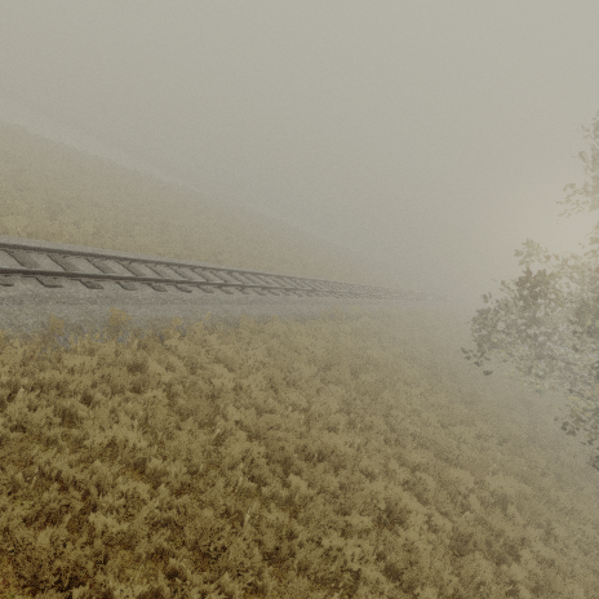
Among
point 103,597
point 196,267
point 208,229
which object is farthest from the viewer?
point 208,229

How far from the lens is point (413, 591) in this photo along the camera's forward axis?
6.03m

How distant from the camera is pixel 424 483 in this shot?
9.68 meters

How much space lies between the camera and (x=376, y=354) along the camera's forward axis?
54.3ft

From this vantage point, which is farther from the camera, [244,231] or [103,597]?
[244,231]

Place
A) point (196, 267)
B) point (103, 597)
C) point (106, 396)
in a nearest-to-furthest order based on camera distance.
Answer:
1. point (103, 597)
2. point (106, 396)
3. point (196, 267)

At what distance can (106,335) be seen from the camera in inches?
365

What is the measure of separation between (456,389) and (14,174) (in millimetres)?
22135

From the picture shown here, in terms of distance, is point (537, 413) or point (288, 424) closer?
point (288, 424)

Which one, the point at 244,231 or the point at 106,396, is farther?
the point at 244,231

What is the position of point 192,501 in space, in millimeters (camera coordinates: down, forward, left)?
(3059, 6066, 1606)

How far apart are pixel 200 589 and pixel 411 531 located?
162 inches

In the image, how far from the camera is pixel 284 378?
1170 centimetres

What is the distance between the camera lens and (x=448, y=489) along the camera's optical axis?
9461 mm

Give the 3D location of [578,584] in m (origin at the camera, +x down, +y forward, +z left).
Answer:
(5.63, 7.98, -5.51)

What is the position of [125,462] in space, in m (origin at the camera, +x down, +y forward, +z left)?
(2.62, 6.44, 2.77)

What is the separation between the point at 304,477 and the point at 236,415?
199 cm

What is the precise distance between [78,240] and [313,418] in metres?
10.7

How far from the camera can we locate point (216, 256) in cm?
2093
